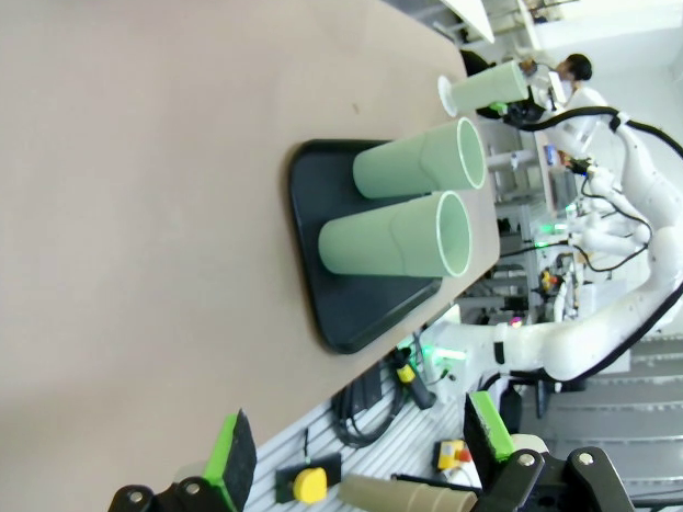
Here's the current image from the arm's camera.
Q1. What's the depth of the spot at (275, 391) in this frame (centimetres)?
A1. around 39.9 cm

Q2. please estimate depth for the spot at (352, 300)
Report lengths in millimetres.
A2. around 509 mm

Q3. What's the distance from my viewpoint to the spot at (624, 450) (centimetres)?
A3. around 266.3 cm

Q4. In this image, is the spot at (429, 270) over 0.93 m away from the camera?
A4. no

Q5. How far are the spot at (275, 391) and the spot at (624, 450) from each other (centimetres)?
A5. around 384.6 cm

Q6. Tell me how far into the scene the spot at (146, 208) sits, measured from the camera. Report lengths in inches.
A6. around 12.0 in

